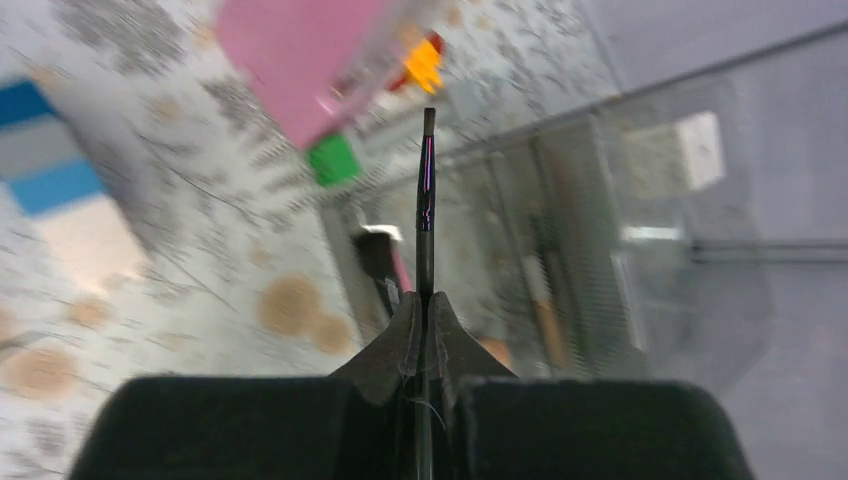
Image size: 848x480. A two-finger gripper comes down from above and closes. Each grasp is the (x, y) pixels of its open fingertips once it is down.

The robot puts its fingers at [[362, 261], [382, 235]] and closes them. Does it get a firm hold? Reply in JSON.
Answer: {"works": false, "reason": "too_narrow"}

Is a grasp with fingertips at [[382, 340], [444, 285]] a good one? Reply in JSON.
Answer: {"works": false, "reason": "misses"}

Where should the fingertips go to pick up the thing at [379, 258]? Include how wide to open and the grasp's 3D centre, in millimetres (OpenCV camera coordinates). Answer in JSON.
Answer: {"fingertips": [[339, 279], [404, 219]], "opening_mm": 75, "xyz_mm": [-44, 3, 350]}

